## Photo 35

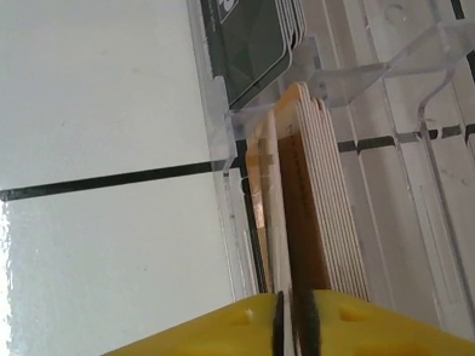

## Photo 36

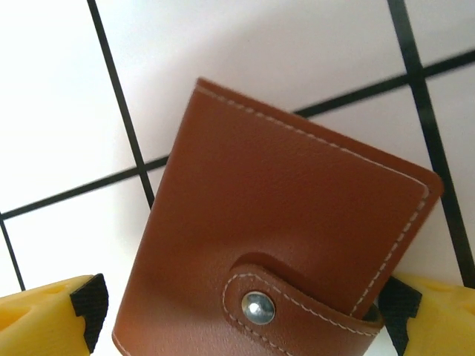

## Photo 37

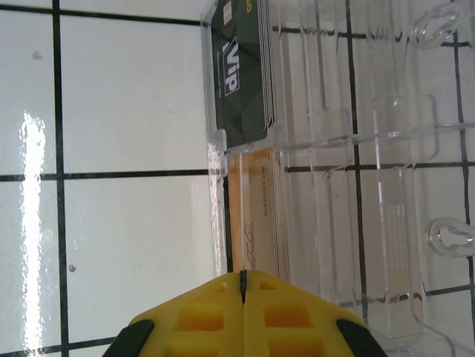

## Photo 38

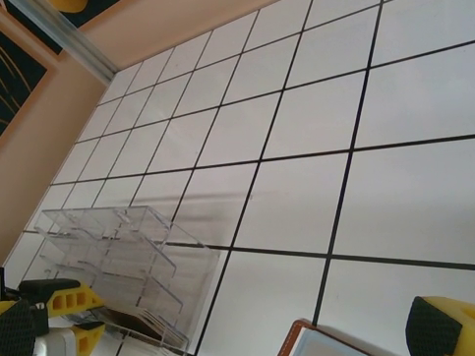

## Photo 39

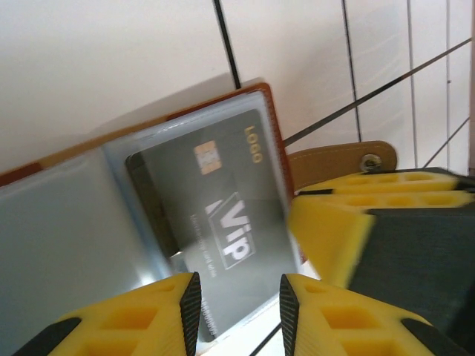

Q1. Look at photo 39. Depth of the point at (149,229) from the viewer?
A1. approximately 0.101 m

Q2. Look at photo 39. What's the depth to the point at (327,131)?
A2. approximately 0.181 m

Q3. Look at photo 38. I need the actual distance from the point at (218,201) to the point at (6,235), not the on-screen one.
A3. approximately 0.527 m

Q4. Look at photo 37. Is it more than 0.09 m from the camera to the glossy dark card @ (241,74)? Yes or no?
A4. yes

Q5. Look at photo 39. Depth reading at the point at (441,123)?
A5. approximately 0.321 m

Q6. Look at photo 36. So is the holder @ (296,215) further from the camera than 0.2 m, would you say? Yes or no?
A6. no

